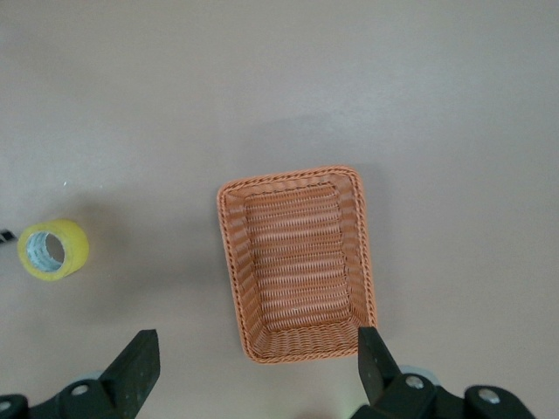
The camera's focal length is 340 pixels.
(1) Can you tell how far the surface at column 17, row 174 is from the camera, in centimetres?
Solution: Around 65.4 centimetres.
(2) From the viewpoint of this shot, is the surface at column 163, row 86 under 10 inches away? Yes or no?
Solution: No
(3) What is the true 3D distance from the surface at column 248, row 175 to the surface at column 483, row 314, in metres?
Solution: That's roughly 0.519 metres.
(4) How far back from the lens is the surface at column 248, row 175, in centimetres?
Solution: About 62.6 centimetres.
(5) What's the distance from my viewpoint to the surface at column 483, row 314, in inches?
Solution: 25.2 inches or so.
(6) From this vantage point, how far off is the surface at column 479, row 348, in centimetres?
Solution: Roughly 65.2 centimetres.
